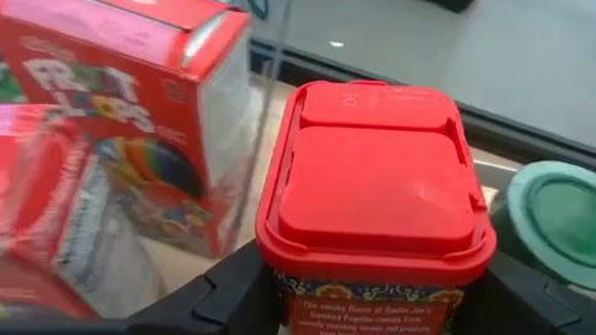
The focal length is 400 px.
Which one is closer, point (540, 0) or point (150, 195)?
point (150, 195)

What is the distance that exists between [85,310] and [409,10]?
89.43 inches

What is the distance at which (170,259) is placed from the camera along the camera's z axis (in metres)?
0.219

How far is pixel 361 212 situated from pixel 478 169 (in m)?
0.111

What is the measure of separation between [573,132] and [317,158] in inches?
76.87

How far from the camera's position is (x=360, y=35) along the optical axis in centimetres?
192.3

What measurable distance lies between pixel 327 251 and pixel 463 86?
1.880 metres

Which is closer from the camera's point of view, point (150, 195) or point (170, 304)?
point (170, 304)

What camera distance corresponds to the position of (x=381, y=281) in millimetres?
76

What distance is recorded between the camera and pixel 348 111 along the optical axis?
0.338 ft

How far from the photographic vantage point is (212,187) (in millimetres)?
169

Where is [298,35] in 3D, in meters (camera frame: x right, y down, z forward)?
(0.007, -0.611, 1.877)

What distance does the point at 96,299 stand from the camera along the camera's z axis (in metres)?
0.125

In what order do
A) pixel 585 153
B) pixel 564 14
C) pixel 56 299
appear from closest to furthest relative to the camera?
pixel 56 299 → pixel 585 153 → pixel 564 14

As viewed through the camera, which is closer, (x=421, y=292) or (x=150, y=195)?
(x=421, y=292)

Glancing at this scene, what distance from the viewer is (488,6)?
2.220m

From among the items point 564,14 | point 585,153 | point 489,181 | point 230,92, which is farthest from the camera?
point 564,14

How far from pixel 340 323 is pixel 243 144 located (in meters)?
0.107

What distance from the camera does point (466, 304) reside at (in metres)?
0.083

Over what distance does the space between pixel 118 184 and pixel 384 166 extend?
0.147 meters

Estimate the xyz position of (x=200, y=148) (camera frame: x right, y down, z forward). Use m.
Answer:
(-0.035, -0.007, 0.149)

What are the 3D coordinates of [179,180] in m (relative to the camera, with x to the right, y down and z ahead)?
(-0.048, 0.005, 0.170)

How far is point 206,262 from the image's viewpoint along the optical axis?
21.8 centimetres
